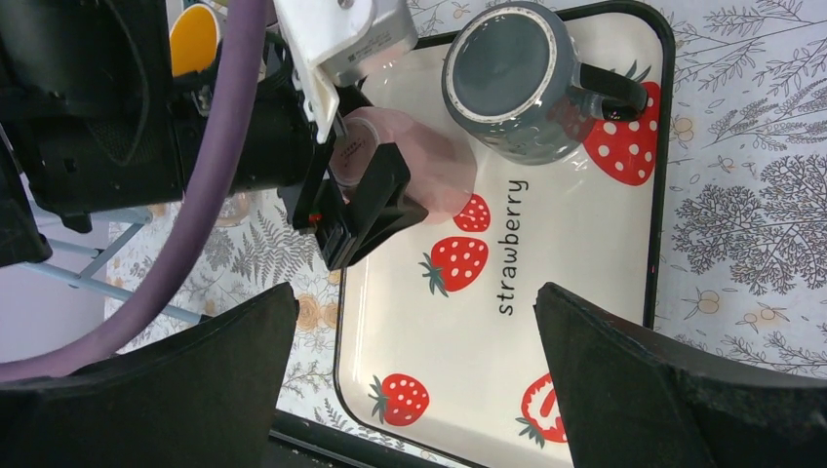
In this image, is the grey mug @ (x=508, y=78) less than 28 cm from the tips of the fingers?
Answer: yes
